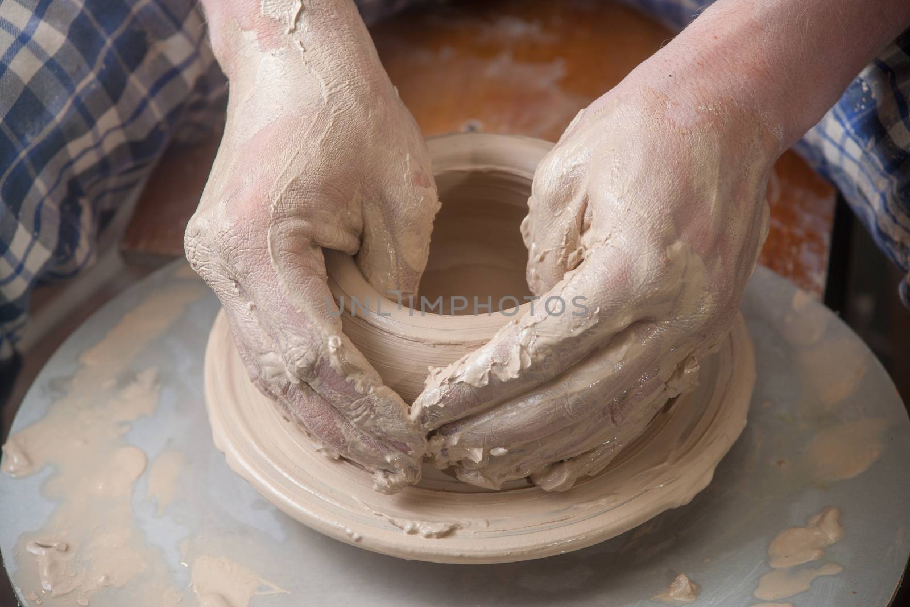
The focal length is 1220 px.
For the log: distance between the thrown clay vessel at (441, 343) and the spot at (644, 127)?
106 mm
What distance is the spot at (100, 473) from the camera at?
515 mm
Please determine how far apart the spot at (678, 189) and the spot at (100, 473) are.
270 mm
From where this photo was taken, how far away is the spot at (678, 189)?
422 mm
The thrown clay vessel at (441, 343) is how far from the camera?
442 mm
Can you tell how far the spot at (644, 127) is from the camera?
431 mm
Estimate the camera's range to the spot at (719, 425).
478 mm
